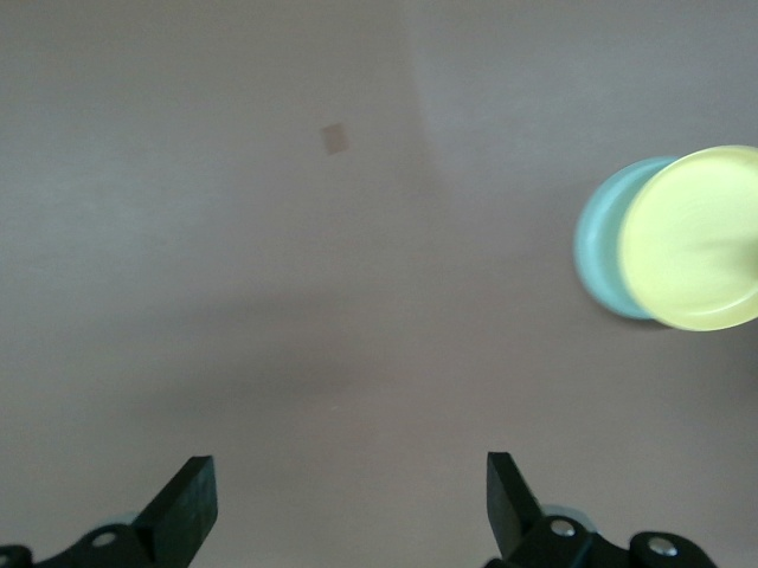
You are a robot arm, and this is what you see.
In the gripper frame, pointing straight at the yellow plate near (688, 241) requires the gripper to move up.
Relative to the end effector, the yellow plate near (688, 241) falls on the right.
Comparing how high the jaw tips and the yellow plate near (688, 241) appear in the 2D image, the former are lower.
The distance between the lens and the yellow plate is 42.2 centimeters.
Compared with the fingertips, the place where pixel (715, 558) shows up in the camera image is lower.
